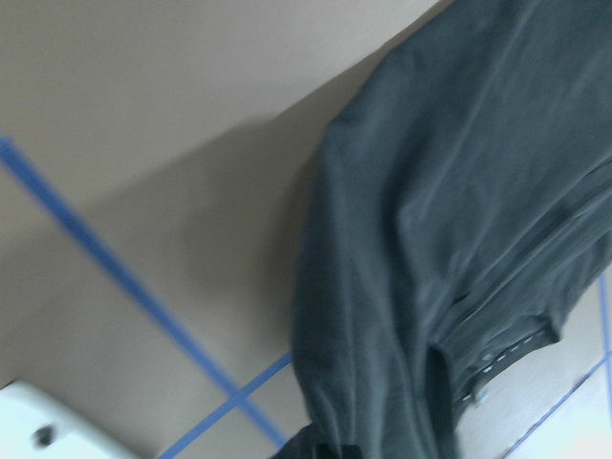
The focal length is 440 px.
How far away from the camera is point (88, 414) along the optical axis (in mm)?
287

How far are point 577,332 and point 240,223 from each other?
0.479m

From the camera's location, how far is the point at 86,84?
22.4 centimetres

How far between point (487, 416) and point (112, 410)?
426 mm

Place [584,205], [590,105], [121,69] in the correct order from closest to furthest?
[121,69], [590,105], [584,205]

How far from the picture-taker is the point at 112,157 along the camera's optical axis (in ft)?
0.791

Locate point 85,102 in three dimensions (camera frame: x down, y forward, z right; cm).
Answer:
(-6.6, 22.6, -11.2)

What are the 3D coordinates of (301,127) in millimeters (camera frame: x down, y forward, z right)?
(-67, 285, -3)

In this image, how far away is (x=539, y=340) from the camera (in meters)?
0.512

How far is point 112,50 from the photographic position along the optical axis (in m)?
0.223

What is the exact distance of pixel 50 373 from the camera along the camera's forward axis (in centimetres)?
26.7

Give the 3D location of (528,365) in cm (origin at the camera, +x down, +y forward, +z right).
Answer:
(15.9, 52.7, 26.3)

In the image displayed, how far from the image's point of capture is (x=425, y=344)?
0.401 m

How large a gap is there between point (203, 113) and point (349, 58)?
0.100 meters

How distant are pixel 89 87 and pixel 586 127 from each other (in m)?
0.414

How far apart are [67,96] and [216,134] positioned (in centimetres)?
7.9

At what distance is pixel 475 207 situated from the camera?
377 millimetres

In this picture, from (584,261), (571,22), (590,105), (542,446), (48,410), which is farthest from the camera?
(542,446)

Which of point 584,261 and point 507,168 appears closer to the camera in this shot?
point 507,168

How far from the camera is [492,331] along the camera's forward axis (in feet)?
1.522

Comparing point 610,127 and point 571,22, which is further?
point 610,127

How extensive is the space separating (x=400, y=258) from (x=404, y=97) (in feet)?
0.399

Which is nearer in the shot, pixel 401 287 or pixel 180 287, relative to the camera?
pixel 180 287
